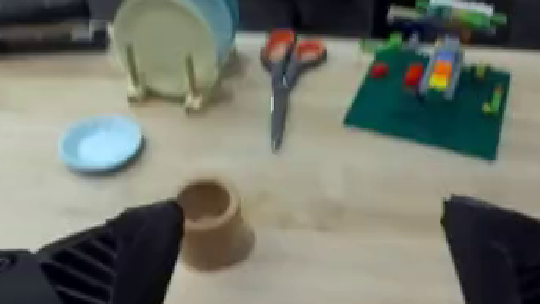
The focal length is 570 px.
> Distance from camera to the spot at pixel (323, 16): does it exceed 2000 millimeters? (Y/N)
Y.
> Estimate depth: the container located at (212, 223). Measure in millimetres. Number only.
437
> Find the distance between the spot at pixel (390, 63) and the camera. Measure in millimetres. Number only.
676
